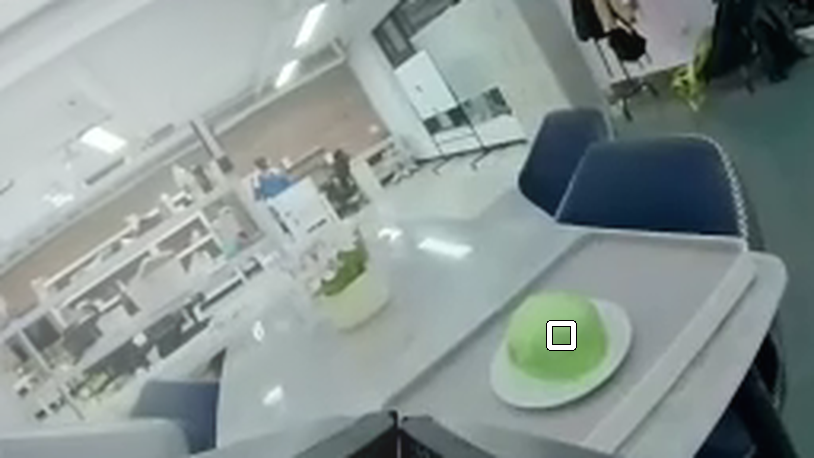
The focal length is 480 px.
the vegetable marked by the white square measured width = 3.9 inches
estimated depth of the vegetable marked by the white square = 17.0 inches
